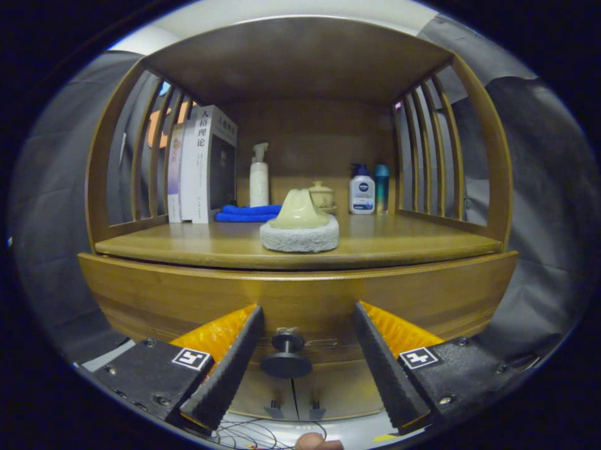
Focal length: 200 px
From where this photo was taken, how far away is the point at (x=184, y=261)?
15.3 cm
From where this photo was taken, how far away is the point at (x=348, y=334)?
14.2 cm
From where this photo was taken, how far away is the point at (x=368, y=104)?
44.8 cm
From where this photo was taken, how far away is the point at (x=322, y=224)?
17.1 cm
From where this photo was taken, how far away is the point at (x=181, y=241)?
19.7 cm
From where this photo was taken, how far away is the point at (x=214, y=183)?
36.6 cm
